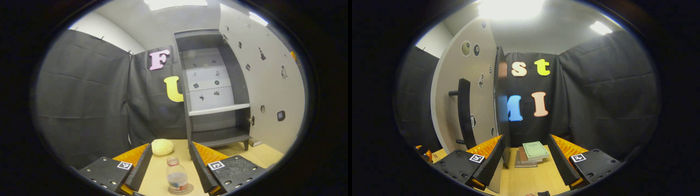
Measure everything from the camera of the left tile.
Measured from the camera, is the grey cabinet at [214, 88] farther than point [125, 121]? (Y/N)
N
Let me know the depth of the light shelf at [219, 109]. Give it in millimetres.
About 443 millimetres
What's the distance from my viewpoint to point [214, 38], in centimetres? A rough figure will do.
About 54 centimetres
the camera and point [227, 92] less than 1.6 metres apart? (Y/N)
Y
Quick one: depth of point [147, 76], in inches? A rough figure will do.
About 43 inches
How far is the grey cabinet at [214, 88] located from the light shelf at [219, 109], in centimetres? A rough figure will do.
About 34 centimetres
